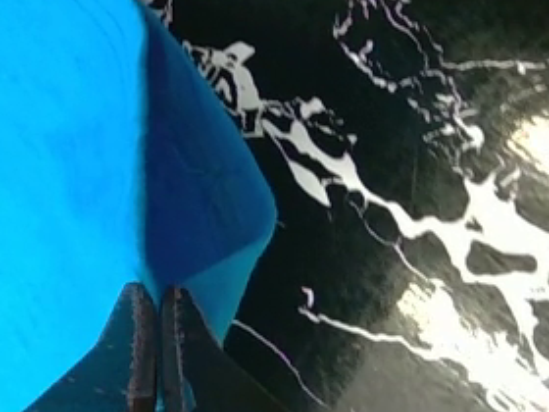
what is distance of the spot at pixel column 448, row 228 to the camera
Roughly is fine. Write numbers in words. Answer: two hundred seven millimetres
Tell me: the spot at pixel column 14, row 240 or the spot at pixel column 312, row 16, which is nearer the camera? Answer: the spot at pixel column 312, row 16
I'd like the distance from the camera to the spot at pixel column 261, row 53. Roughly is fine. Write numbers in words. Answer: two hundred fourteen millimetres
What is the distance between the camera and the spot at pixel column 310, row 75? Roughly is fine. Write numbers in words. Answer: two hundred nine millimetres
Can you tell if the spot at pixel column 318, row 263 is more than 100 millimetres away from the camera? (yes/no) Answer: yes
